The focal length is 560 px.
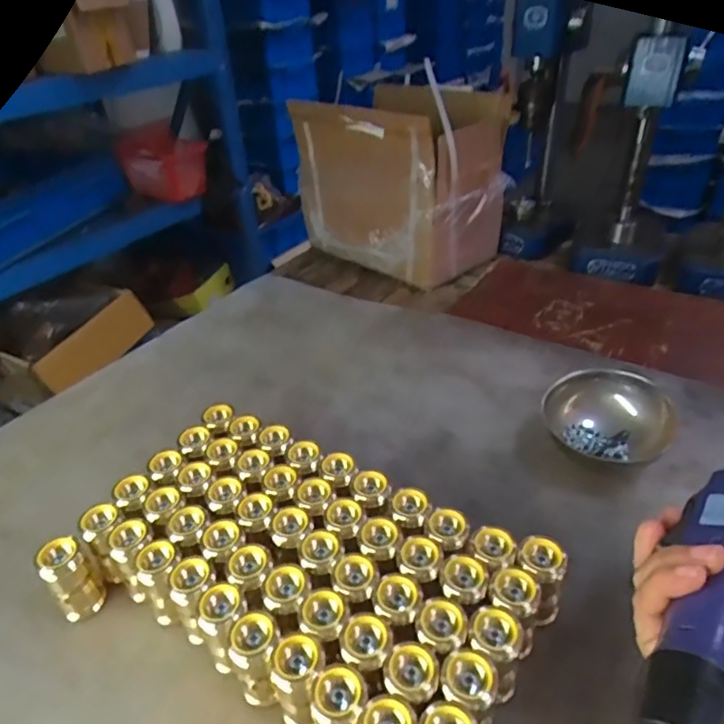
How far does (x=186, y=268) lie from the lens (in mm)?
1649

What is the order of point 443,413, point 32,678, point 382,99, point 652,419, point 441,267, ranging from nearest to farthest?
point 32,678 < point 652,419 < point 443,413 < point 441,267 < point 382,99

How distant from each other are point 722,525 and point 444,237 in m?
0.575

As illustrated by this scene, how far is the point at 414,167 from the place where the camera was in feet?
2.415

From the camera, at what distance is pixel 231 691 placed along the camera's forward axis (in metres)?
0.369

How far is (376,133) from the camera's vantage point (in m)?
0.754

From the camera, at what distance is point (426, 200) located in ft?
2.494

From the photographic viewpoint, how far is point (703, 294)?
734 millimetres

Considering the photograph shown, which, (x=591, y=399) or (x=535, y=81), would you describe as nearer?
(x=591, y=399)

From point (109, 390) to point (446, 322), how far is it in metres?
0.412

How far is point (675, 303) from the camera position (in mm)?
713

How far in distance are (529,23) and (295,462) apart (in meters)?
0.665

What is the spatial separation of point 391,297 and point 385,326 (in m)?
0.114

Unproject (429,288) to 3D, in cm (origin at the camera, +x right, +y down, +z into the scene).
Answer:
(10.1, -11.0, 84.3)

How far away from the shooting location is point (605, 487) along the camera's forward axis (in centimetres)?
48.0

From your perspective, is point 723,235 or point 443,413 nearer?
point 443,413

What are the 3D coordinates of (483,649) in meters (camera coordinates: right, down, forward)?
(0.071, 0.167, 0.326)

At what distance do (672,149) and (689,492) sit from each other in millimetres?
1565

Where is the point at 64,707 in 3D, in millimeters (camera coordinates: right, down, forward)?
(-195, 227, 368)

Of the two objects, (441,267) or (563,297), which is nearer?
(563,297)

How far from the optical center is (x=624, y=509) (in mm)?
465

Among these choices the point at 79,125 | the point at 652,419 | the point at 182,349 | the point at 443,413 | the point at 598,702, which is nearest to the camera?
the point at 598,702

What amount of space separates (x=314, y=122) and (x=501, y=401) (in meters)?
0.511
